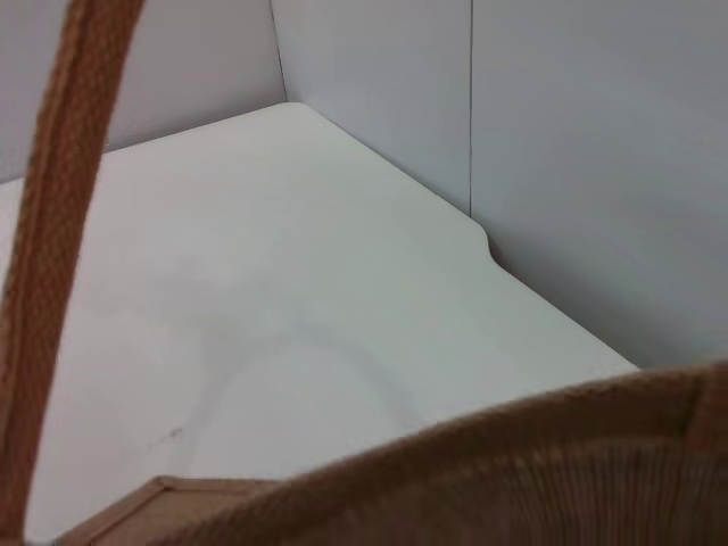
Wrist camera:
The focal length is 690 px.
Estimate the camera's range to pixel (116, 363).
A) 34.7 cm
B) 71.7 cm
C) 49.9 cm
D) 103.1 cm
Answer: C
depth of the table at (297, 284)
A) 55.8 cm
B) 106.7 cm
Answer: A
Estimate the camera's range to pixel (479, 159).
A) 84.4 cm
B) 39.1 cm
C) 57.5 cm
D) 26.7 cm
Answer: C
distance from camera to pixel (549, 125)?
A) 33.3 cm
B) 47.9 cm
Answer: B
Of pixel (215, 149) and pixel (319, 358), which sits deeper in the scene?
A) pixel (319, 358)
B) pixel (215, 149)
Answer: B
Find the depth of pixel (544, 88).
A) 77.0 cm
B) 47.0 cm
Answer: B
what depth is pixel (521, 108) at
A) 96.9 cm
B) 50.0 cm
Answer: B
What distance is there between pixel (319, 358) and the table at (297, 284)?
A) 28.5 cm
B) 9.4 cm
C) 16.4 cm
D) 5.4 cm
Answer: B
